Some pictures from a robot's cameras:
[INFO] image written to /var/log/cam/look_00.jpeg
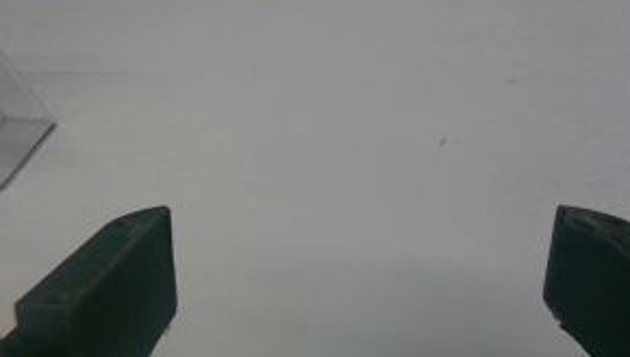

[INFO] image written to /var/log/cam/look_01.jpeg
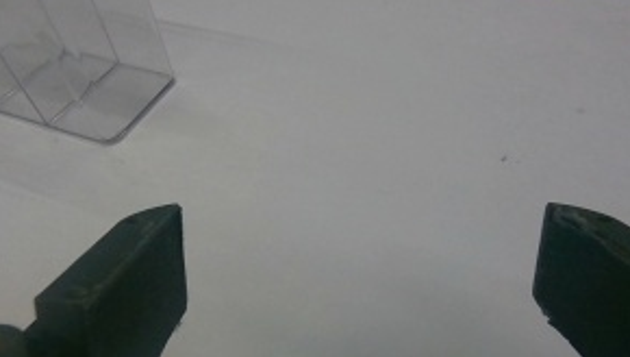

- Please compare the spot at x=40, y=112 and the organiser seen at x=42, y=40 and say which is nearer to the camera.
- the organiser seen at x=42, y=40
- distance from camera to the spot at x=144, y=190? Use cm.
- 21.4 cm
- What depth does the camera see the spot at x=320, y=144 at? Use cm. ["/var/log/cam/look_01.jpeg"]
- 22.7 cm
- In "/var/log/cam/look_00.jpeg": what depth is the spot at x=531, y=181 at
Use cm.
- 19.8 cm
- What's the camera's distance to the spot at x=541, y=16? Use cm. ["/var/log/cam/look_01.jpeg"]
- 28.6 cm
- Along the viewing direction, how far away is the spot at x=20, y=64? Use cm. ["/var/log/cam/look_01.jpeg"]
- 21.7 cm
